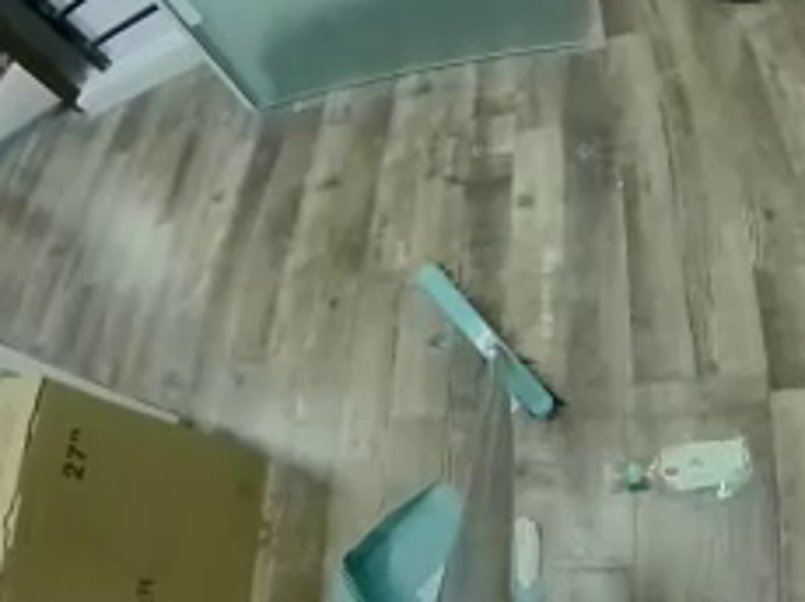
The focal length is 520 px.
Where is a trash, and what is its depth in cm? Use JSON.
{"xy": [719, 470], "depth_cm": 65.8}
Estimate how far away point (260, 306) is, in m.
1.055
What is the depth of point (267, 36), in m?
1.084
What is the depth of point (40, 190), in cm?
169.9
